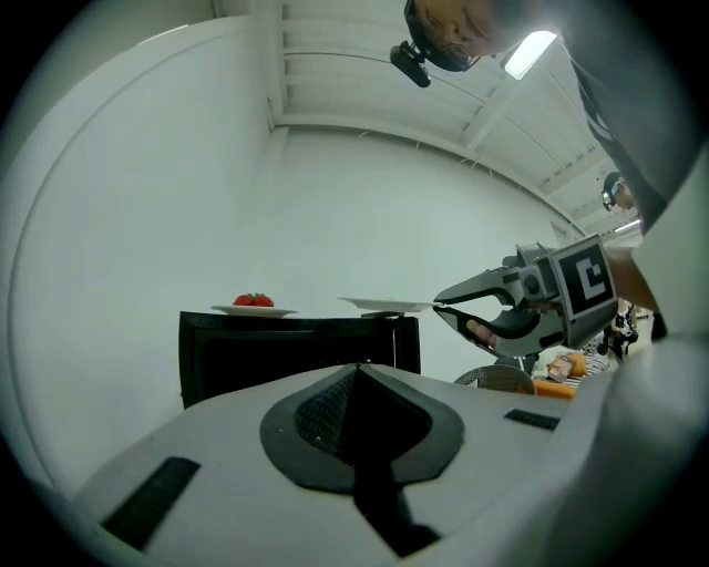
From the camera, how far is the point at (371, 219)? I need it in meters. Roughly 1.14 m.
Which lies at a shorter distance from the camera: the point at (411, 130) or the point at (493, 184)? The point at (411, 130), by the look of it.
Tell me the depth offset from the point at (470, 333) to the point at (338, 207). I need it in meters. It's 0.96 m farther away.
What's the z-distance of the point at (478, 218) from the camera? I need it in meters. Estimated at 1.35 m.
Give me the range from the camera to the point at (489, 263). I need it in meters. 1.27 m, roughly.
